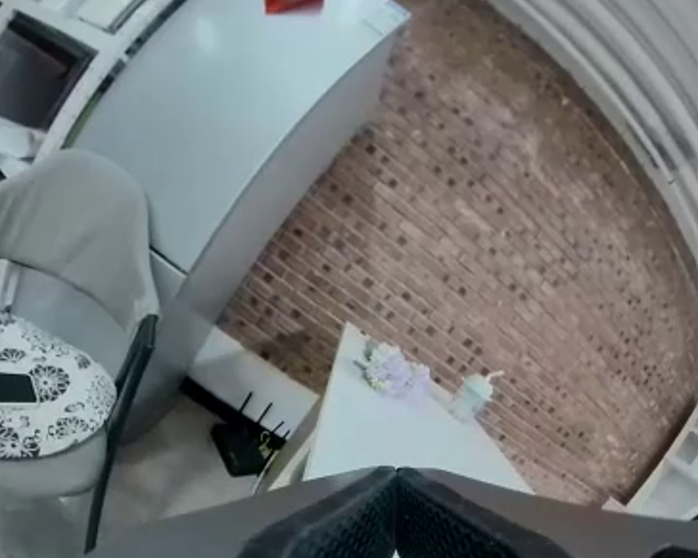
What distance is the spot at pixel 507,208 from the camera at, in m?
About 1.27 meters

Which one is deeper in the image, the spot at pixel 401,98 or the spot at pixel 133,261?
The spot at pixel 401,98

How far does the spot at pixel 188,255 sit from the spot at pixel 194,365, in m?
About 0.81 meters

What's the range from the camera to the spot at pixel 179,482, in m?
About 0.79 meters

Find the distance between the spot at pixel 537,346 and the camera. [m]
About 1.30 meters

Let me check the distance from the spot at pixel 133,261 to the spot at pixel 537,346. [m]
About 1.67 meters

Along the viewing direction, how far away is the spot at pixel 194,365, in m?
About 1.24 meters

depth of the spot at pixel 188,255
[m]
About 0.65 meters

